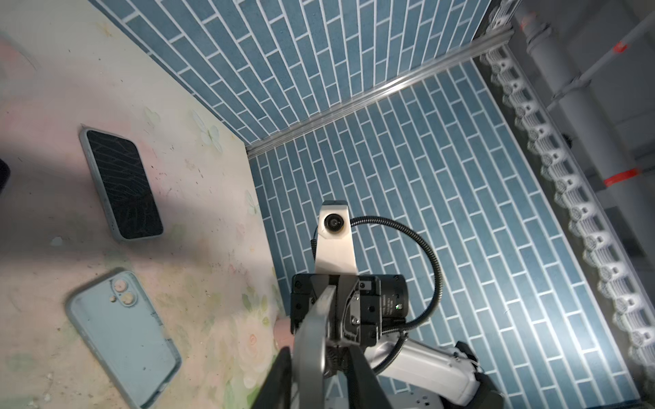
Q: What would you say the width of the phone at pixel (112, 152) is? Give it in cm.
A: Looks like 7.3 cm.
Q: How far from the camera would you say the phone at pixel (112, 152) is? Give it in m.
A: That's 0.327 m.
